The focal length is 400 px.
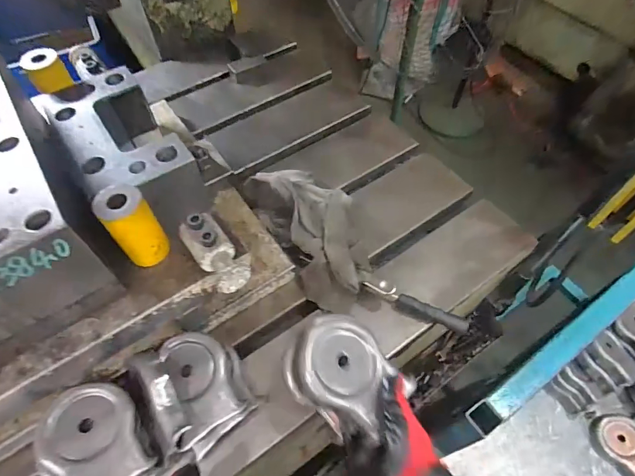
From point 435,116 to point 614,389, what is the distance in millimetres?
1947

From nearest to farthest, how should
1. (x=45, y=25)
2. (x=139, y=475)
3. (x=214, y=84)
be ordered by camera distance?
1. (x=139, y=475)
2. (x=214, y=84)
3. (x=45, y=25)

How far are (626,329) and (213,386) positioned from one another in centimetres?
96.4

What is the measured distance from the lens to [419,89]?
2.431 meters

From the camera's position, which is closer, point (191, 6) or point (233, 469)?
point (233, 469)

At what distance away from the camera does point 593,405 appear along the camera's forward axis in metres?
0.911

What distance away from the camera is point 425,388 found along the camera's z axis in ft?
2.684

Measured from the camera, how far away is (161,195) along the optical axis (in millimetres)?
520

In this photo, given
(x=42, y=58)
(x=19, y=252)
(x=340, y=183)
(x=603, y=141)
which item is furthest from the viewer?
(x=603, y=141)

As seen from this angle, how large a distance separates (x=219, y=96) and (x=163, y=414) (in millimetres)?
634

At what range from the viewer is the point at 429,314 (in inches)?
22.57

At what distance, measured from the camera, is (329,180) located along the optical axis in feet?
2.371

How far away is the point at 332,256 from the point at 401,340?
0.510 feet

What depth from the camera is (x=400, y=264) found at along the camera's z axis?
0.627 meters

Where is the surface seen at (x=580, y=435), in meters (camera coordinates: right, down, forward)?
(0.600, 0.451, 0.916)

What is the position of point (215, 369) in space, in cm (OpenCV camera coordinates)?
(-12.5, 16.2, 49.5)

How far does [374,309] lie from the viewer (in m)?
0.603

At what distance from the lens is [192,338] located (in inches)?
20.07

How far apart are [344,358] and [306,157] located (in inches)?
16.43

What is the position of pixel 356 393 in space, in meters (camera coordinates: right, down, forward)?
(0.042, 0.171, 0.440)

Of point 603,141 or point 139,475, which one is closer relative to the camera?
point 139,475

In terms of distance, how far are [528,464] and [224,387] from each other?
771 mm

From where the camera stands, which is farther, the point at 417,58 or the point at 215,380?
the point at 417,58
